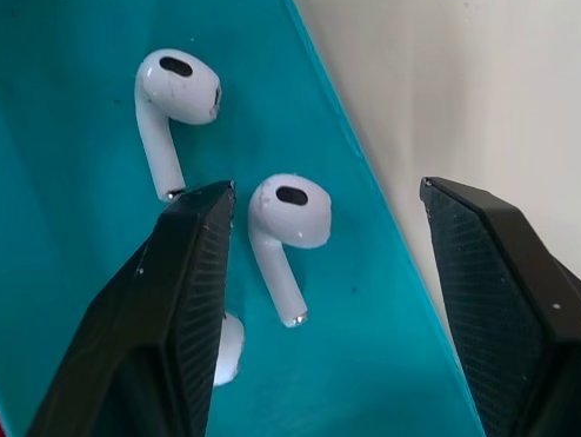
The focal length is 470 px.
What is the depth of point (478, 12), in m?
0.163
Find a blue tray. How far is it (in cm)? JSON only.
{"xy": [21, 183], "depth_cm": 13.8}
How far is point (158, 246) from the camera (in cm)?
6.9
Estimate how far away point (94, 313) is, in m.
0.062
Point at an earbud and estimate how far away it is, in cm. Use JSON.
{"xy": [291, 209], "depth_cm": 11.7}
